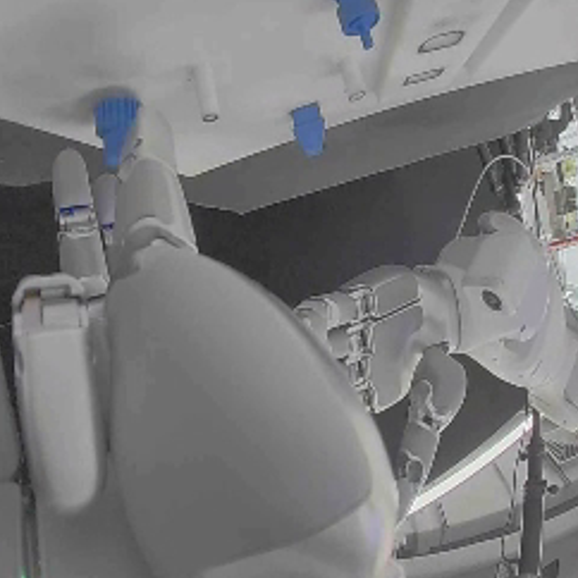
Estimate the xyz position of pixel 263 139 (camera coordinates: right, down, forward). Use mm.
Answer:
(-18, -96, 248)

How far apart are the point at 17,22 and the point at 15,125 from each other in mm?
65

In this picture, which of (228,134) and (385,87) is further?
(228,134)

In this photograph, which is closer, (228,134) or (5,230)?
(228,134)

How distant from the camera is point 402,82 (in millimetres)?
175

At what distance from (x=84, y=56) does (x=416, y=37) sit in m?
0.14

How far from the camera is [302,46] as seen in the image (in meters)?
0.13

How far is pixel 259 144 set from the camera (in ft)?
0.84

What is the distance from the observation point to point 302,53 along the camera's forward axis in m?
0.14

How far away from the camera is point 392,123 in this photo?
30.5 cm

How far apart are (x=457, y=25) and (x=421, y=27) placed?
0.02 meters

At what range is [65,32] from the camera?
0.225 ft

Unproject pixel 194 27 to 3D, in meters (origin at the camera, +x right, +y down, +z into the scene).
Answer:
(-0.030, -0.073, 0.093)

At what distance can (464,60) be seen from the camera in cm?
16.1

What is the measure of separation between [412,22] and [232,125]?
123mm

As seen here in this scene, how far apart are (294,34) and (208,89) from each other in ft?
0.14

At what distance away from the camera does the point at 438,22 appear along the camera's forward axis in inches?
4.58

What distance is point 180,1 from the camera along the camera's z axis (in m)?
0.08

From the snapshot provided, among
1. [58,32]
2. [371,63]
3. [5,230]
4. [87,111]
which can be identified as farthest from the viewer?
[5,230]

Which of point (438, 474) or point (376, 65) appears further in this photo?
point (438, 474)

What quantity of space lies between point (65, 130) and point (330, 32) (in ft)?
0.44

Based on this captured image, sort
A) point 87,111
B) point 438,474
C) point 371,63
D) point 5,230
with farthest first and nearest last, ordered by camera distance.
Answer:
1. point 438,474
2. point 5,230
3. point 371,63
4. point 87,111

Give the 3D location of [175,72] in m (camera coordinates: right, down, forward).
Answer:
(-0.045, -0.073, 0.117)
